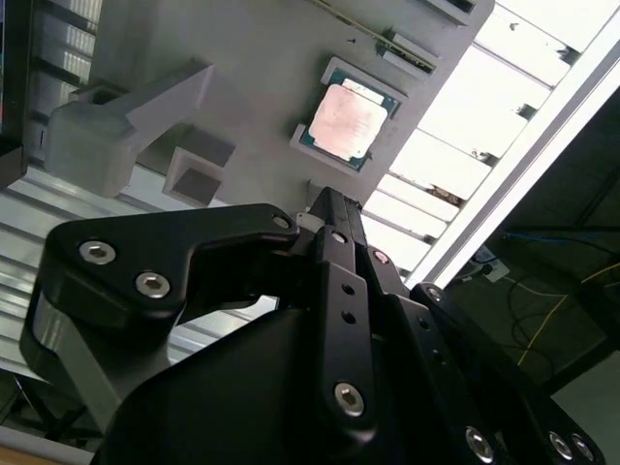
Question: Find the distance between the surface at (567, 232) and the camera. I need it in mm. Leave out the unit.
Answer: 1123

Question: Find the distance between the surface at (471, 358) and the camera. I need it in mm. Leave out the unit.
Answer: 101

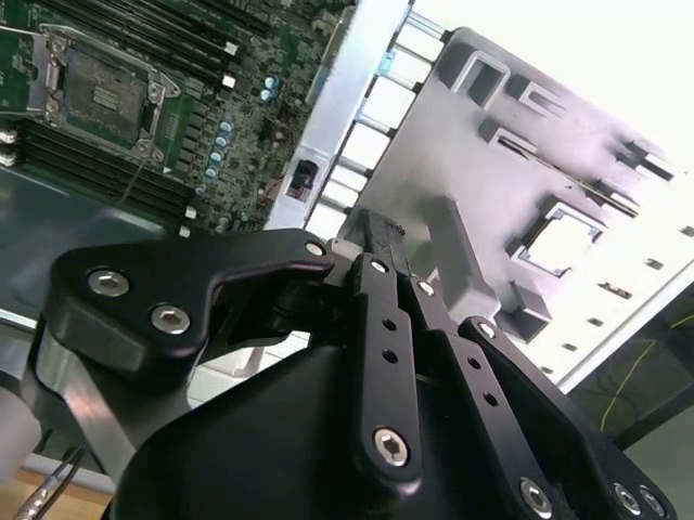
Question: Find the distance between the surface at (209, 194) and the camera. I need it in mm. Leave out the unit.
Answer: 366

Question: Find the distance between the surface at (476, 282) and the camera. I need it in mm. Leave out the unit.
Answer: 263

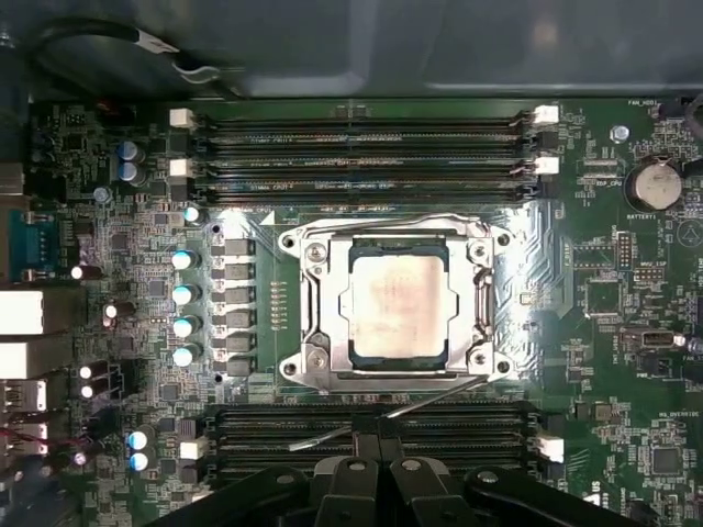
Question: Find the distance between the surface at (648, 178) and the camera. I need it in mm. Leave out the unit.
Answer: 188

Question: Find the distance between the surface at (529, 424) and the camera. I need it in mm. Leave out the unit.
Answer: 186

